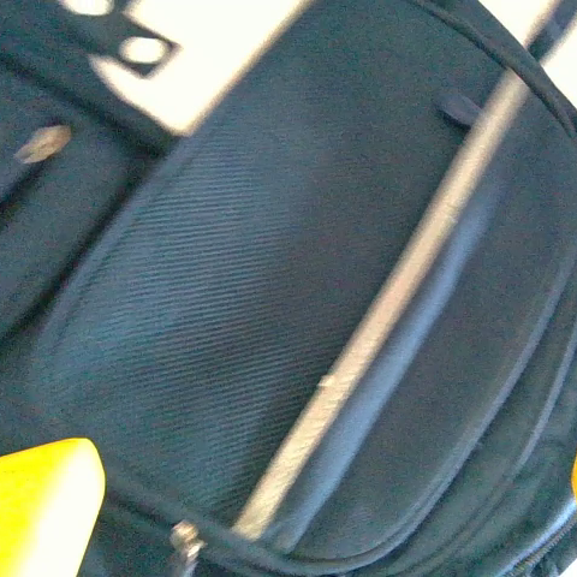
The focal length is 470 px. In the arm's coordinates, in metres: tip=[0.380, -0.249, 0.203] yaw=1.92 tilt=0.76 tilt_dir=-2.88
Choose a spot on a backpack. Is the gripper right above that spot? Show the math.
Backpack: at (332, 321)
Spot straight below the gripper: (320, 446)
Offset right in the image ~ 0.004 m
Offset up in the image ~ 0.046 m
Image right, in the arm's axes = (cos(yaw), sin(yaw)) = (cos(1.92), sin(1.92)) = (-0.342, 0.940)
Image up, in the arm's axes = (-sin(yaw), cos(yaw)) = (-0.940, -0.342)
Move = offset right * image right + offset up * image up = 0.004 * (-0.342, 0.940) + 0.046 * (-0.940, -0.342) = (-0.045, -0.012) m
Goal = tip + move = (0.380, -0.249) + (-0.045, -0.012) = (0.335, -0.261) m
Distance to move = sqrt((-0.045)**2 + (-0.012)**2) = 0.047 m
Lined up (within 0.02 m)? 0.047 >= 0.02, so no
